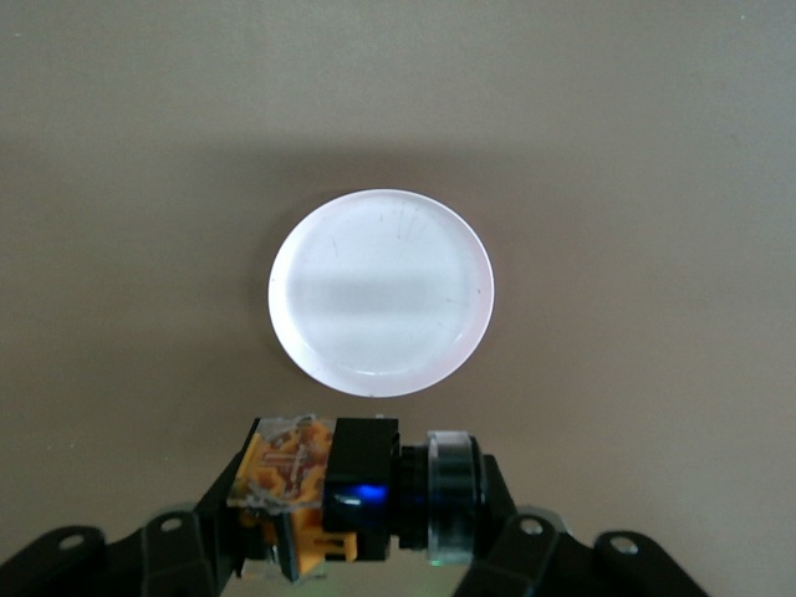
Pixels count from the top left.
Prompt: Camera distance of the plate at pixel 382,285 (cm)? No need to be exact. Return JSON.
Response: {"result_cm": 41}

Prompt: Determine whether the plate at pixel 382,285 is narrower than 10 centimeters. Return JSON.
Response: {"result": false}

